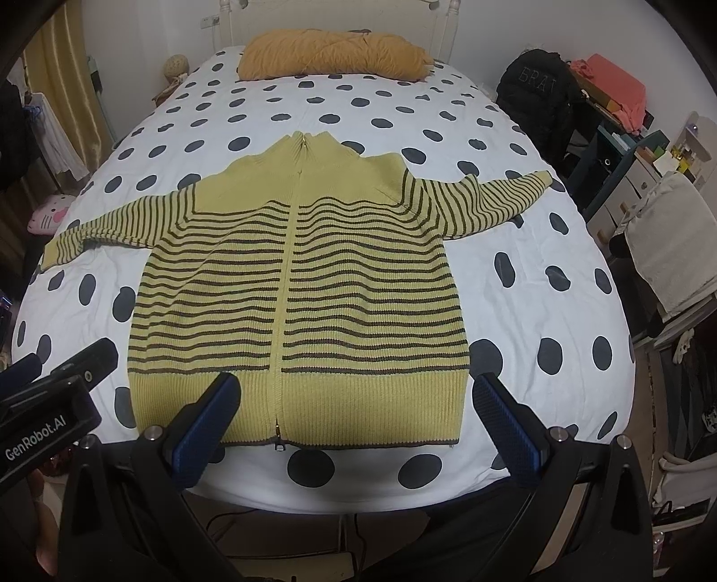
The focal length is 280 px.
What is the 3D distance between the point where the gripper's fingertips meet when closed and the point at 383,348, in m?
0.229

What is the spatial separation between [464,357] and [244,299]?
0.317m

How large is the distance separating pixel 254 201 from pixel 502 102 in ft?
5.750

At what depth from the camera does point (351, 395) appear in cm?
32.1

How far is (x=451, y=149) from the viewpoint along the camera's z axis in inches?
24.62

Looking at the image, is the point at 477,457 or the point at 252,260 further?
the point at 252,260

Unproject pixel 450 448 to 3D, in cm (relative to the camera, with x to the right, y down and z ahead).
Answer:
(12.2, 20.3, 30.6)

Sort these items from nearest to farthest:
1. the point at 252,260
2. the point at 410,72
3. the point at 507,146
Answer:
the point at 252,260 < the point at 507,146 < the point at 410,72

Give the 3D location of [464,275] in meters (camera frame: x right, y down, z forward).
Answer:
(0.171, -0.031, 0.414)

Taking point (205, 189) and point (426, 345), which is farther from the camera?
point (205, 189)

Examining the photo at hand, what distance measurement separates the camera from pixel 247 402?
305mm

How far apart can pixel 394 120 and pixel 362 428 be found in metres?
0.778

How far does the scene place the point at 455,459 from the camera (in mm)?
303

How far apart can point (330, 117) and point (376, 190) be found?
0.364m

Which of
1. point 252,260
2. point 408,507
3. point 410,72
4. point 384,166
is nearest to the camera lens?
point 408,507

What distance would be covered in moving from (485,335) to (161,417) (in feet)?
1.564

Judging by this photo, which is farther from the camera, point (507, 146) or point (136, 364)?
point (507, 146)

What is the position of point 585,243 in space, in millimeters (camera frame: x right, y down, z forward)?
(551, -125, 486)

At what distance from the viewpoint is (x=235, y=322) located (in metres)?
0.350

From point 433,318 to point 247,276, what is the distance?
0.277 metres

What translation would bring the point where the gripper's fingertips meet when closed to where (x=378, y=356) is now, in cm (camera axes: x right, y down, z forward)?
(2.6, 4.3, 21.8)

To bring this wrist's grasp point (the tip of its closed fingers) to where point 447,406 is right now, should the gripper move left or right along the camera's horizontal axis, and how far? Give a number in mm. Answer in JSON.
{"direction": "right", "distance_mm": 115}

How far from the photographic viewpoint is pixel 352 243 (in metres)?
0.415

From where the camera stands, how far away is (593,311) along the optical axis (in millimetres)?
397

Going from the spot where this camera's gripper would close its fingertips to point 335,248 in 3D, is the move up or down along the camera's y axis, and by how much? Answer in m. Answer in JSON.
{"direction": "up", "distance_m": 0.106}

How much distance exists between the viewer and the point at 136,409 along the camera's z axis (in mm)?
271

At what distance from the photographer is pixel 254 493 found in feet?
0.940
